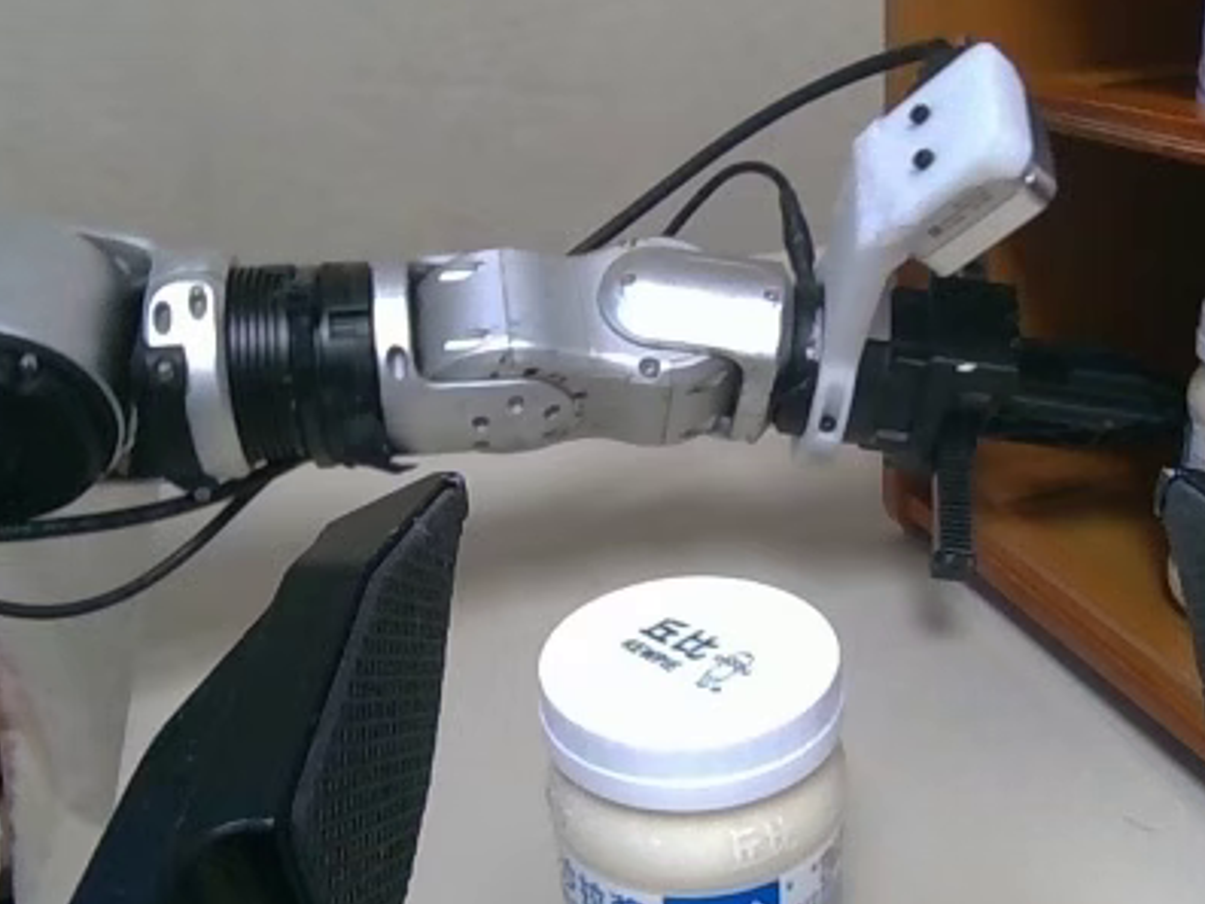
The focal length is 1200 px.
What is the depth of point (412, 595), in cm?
9.4
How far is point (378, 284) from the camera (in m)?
0.337
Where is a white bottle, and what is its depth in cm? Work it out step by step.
Location: (689, 686)
Edge pixels: (556, 817), (842, 808)
Apparent span = sqrt((842 - 556)**2 + (817 - 808)**2) = 286 px
True span ~ 5.3 cm
Distance from the camera = focal length * true span / apparent span = 1200 * 5.3 / 286 = 22.2 cm
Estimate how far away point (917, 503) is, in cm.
43.3
